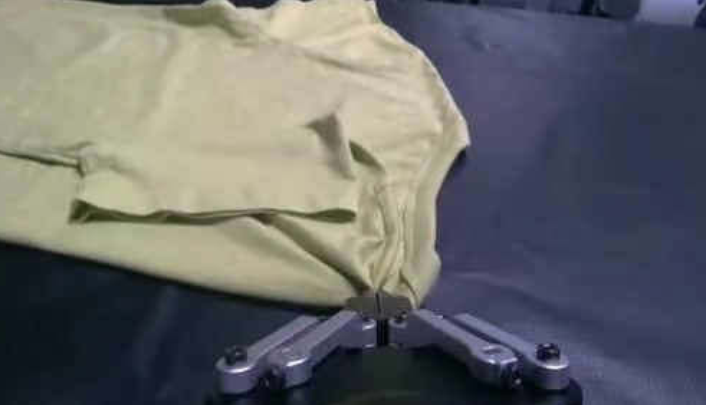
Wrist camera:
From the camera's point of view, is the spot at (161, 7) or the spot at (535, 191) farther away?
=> The farther one is the spot at (161, 7).
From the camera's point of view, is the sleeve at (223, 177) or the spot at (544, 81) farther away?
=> The farther one is the spot at (544, 81).
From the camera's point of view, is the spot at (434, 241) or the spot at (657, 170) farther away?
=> The farther one is the spot at (657, 170).
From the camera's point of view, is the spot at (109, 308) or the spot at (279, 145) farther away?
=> The farther one is the spot at (279, 145).
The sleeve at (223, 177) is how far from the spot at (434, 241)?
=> I get 14.4 cm.
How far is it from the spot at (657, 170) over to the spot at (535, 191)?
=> 9.5 cm or so.
